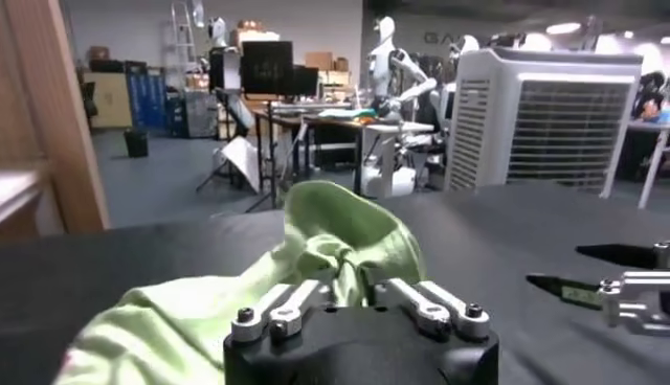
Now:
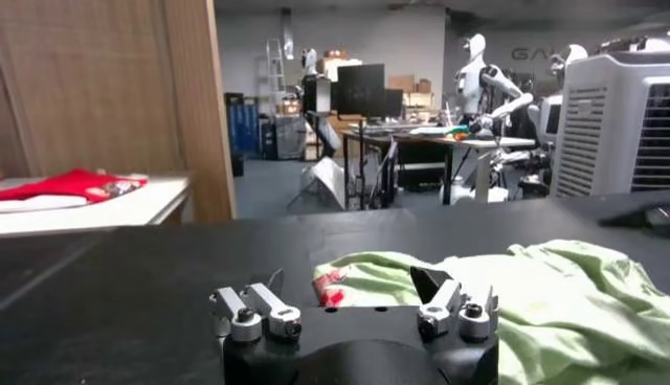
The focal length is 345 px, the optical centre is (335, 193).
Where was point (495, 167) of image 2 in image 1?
[401, 150]
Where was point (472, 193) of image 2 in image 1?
[380, 175]
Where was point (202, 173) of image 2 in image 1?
[62, 164]
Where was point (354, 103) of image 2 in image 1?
[261, 81]
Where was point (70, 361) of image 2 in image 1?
out of view
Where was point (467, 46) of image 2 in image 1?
[377, 28]
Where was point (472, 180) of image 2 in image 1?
[382, 162]
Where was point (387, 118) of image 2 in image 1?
[303, 97]
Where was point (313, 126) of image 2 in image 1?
[223, 103]
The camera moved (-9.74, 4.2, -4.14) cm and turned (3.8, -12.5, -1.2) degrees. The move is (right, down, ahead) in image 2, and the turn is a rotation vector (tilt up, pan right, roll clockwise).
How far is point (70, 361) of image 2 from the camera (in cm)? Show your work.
Same point in image 1: out of view, so can't triangulate
Depth ≈ 27.7 cm
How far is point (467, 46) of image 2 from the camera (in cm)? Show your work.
Same point in image 1: (377, 28)
Lens distortion: small
Without the rotation = (377, 28) rotated by (-3.8, 12.5, 1.2) degrees = (458, 49)
Parallax in x = 458 − 467 = -9 px, too small to triangulate
Depth ≈ 276.4 cm
